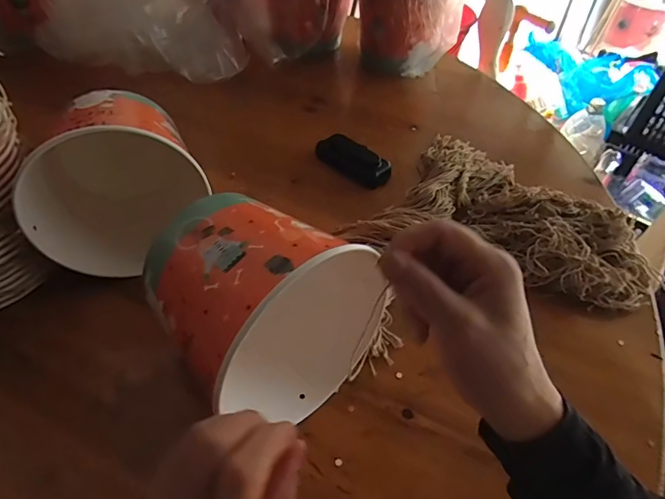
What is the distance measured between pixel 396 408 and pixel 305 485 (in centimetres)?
9.8

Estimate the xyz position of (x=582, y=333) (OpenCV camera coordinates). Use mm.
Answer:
(246, 83, 441)

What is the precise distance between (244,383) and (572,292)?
1.114 feet

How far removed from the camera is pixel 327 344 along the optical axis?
0.398 metres

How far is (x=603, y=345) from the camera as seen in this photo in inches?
17.15

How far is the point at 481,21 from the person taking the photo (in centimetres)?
132.6

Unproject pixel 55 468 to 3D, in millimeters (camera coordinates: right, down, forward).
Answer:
(-211, 167, 341)

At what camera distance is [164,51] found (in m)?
0.667

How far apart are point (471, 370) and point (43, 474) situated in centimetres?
32.7

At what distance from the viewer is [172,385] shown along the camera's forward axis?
399 mm

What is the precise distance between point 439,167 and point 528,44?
2.132 m

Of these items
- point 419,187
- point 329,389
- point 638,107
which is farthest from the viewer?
point 638,107

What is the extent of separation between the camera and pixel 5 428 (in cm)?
35.7

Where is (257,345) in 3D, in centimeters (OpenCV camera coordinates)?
(-6.4, 8.3, 38.5)

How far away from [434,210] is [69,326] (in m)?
0.395

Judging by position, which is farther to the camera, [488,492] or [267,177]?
[267,177]

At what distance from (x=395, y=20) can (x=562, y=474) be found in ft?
2.262

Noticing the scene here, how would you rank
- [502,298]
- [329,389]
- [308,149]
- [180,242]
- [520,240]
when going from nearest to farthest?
[502,298], [180,242], [329,389], [520,240], [308,149]

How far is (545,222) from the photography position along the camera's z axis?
498 millimetres

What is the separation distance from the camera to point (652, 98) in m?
1.481

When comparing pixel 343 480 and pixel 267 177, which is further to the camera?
pixel 267 177

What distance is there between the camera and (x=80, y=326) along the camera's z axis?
1.401 feet

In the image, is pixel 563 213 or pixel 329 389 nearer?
pixel 329 389
